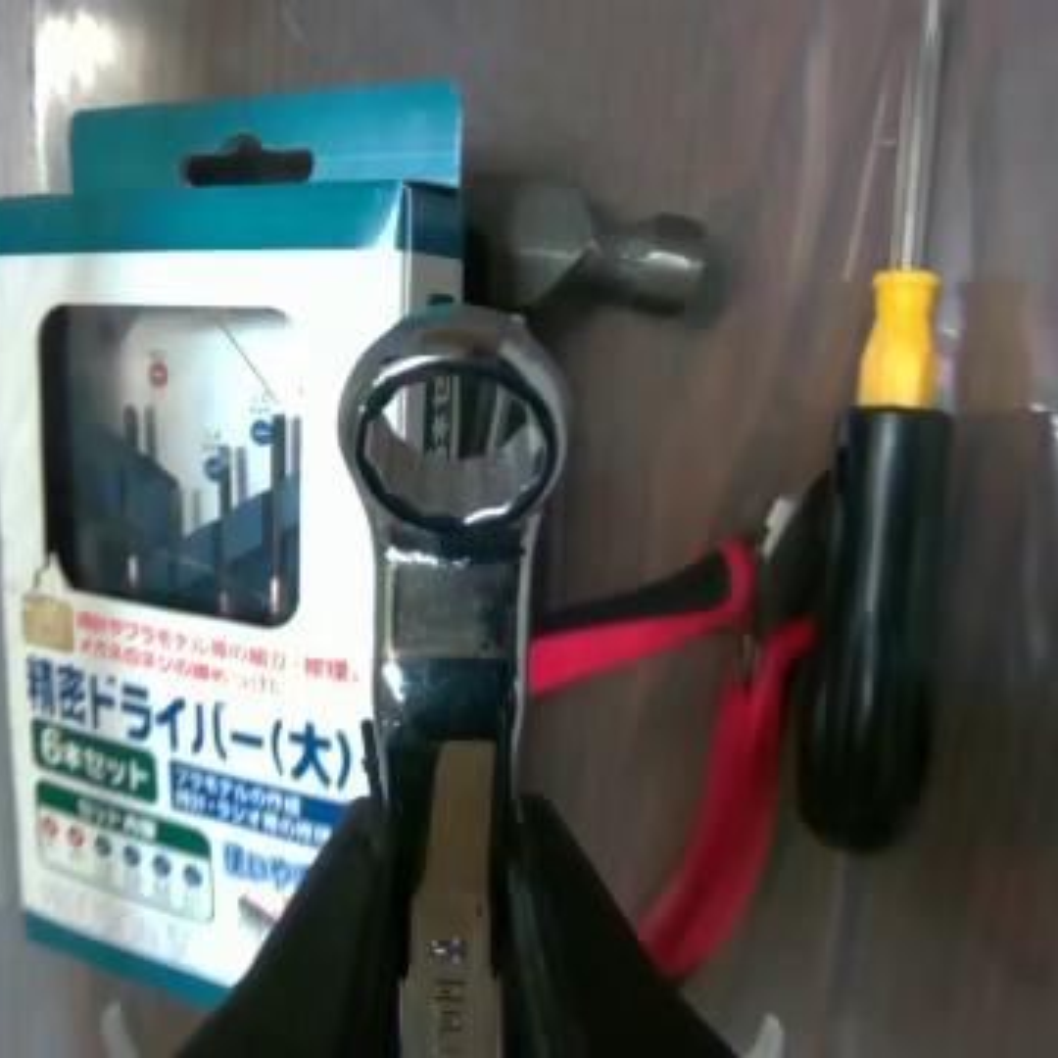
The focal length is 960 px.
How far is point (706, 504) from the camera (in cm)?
18.6
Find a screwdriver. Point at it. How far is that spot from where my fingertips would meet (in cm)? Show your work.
Where the fingertips would meet: pixel (438, 875), depth ≈ 9.5 cm
Screwdriver: pixel (865, 739), depth ≈ 16.5 cm
Forward = object depth - fingertip depth = 16.5 - 9.5 = 7.0 cm
Right of the fingertips ≈ 7.4 cm
Down from the fingertips ≈ 0.2 cm
Distance = √(forward² + right² + down²) = √(7.0² + 7.4² + 0.2²) = 10.2 cm
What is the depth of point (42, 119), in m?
0.171
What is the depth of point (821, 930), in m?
0.205
